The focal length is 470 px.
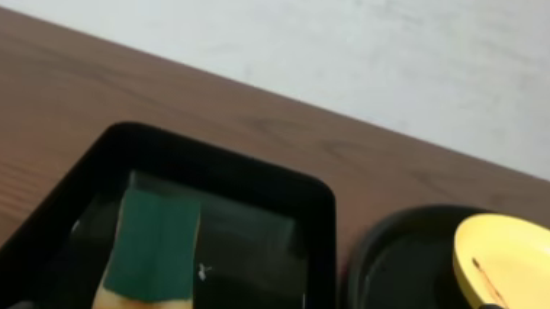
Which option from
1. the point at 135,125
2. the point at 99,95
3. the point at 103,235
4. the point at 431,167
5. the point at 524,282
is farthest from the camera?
the point at 431,167

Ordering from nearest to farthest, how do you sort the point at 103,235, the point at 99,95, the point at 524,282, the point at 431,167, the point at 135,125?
the point at 103,235
the point at 135,125
the point at 524,282
the point at 99,95
the point at 431,167

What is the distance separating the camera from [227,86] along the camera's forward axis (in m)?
0.602

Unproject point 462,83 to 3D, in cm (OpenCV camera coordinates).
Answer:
(23.8, -9.1, 61.0)

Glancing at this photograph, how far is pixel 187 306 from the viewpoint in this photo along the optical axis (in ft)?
0.875

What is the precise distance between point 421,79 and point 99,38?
421 millimetres

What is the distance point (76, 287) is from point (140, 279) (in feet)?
0.151

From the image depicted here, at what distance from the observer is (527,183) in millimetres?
629

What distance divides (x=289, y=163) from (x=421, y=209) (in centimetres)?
13.6

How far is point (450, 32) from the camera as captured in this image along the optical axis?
0.581 m

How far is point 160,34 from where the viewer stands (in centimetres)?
60.6

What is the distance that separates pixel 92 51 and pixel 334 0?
30.1 cm

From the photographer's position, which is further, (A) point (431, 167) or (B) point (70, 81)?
(A) point (431, 167)

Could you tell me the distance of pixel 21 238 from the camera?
0.257 m

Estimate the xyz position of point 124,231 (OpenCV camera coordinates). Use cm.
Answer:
(-9.4, 4.8, 29.0)

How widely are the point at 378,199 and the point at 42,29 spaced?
45.8cm

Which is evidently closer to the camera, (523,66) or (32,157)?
(32,157)

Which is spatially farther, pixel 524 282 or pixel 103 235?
pixel 524 282

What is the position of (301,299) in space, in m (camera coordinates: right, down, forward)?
(0.018, 0.101, 0.328)

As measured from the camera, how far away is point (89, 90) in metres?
0.489

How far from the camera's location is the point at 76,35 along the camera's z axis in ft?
1.961

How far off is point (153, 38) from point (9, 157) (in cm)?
29.6

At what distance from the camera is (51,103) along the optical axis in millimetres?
446
